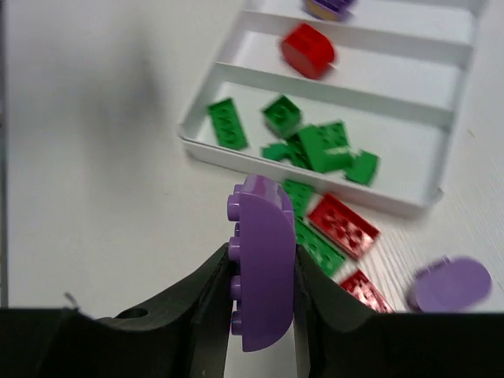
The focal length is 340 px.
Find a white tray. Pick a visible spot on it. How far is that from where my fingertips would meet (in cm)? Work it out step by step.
Where the fingertips would meet: pixel (264, 252), depth ≈ 14.9 cm
White tray: pixel (393, 86), depth ≈ 37.2 cm
Forward = object depth − fingertip depth = 37.2 − 14.9 = 22.3 cm
Right of the fingertips ≈ 13.3 cm
Down from the fingertips ≈ -15.7 cm
Straight-line distance = √(forward² + right² + down²) = √(22.3² + 13.3² + (-15.7)²) = 30.3 cm
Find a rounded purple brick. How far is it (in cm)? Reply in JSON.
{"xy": [235, 241], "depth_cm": 11.9}
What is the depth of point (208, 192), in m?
0.375
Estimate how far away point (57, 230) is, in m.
0.393
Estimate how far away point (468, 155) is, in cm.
33.9
